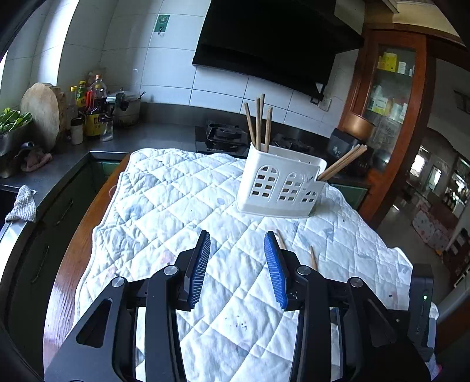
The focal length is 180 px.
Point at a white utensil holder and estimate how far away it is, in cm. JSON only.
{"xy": [279, 184], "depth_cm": 37.0}
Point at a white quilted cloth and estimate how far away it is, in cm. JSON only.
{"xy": [172, 194], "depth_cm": 39.5}
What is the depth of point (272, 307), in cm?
21.9
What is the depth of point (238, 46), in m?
0.784
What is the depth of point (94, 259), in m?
0.202
